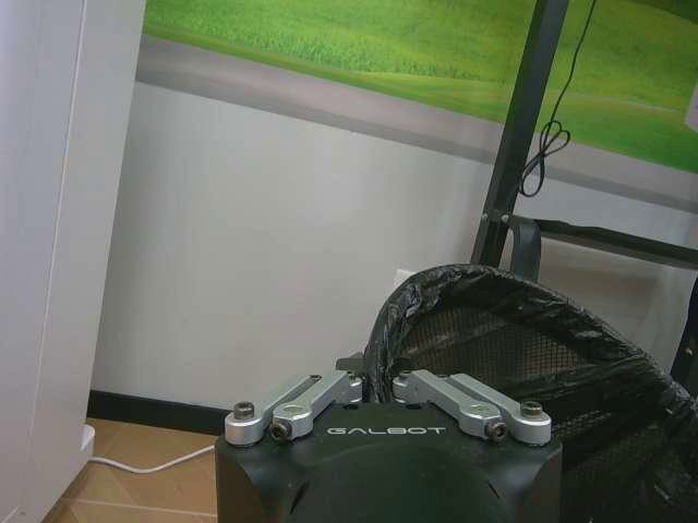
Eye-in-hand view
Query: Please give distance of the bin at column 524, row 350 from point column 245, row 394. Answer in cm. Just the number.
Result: 74.4
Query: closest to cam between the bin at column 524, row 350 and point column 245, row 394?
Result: bin at column 524, row 350
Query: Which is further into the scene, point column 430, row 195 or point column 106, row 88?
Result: point column 430, row 195
